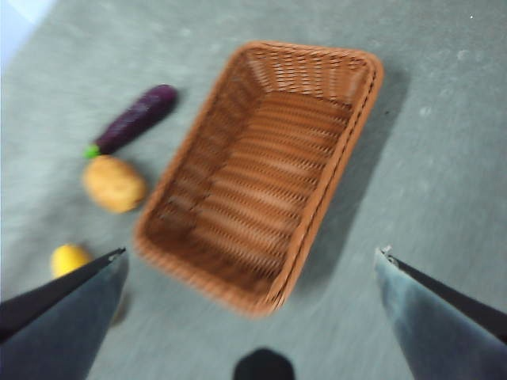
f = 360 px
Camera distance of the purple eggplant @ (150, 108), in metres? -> That's 0.508 m.
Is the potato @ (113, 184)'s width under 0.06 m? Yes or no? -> No
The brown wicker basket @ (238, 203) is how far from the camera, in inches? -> That's 16.7 in.
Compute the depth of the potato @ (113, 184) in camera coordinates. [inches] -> 17.6 in or so.
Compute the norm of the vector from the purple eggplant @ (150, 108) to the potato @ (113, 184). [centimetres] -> My estimate is 12.7 cm.
